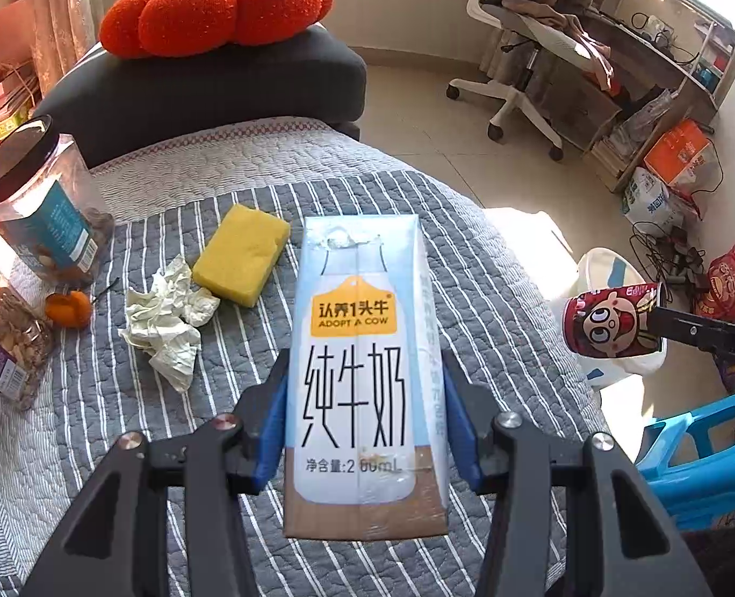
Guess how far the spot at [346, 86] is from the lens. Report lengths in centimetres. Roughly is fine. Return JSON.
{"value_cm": 39}
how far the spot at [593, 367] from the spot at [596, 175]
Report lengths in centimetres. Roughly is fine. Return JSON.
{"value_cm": 126}
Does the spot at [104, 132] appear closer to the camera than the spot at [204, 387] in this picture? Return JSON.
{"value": false}
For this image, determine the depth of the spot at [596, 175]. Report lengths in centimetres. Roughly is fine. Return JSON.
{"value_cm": 112}
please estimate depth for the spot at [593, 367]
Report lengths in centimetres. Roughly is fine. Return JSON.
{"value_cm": 30}
